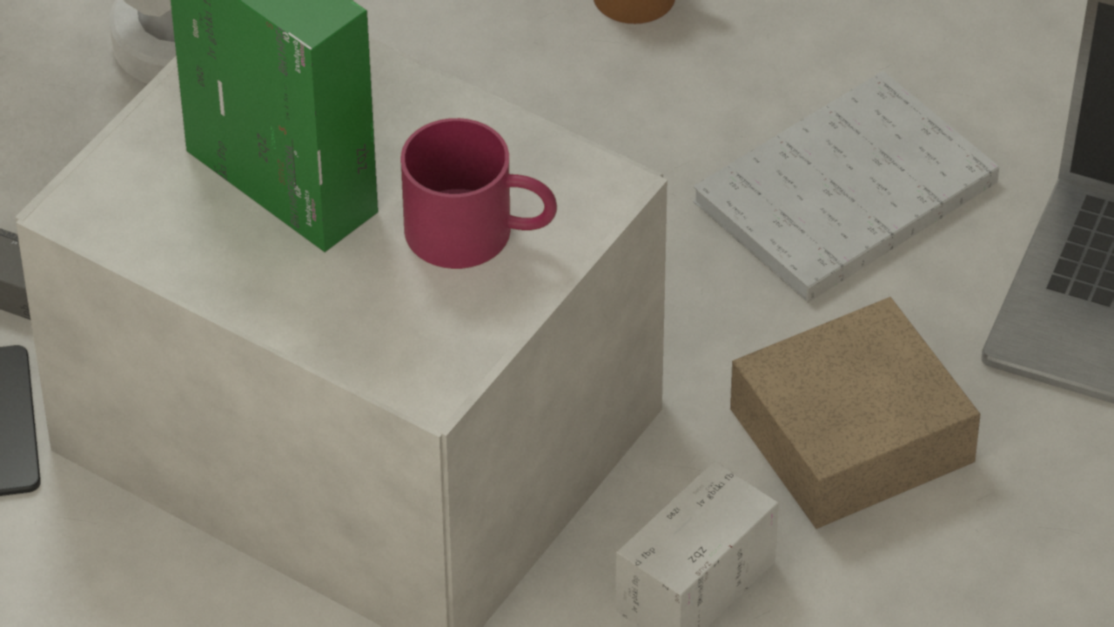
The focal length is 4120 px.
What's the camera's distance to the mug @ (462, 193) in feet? 9.7
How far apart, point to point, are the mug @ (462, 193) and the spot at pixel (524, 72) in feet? 1.9
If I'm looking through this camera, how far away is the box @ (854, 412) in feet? 10.5
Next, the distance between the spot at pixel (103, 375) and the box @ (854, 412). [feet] 1.9
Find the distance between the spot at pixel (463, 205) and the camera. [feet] 9.8
